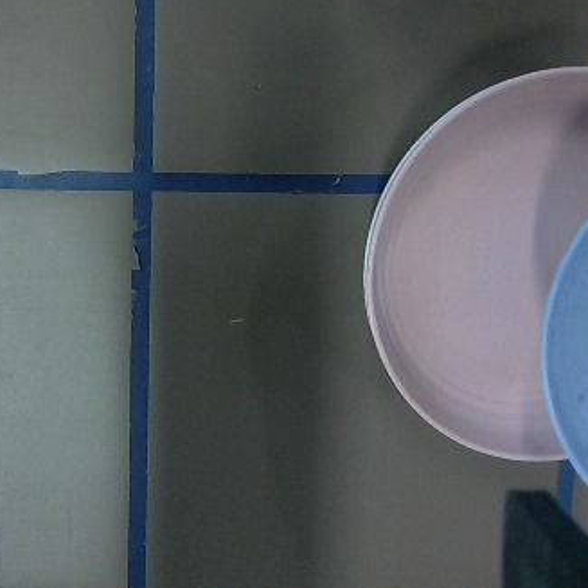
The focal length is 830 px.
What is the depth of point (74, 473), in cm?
45.6
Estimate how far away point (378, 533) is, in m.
0.47
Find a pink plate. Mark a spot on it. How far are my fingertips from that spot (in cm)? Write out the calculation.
Where the fingertips would meet: at (243, 513), depth ≈ 16.0 cm
Pink plate: at (488, 198), depth ≈ 43.3 cm
Ahead = object depth - fingertip depth = 43.3 - 16.0 = 27.3 cm
Right of the fingertips ≈ 14.7 cm
Down from the fingertips ≈ -6.5 cm
Distance = √(ahead² + right² + down²) = √(27.3² + 14.7² + (-6.5)²) = 31.7 cm
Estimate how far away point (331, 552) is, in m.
0.47
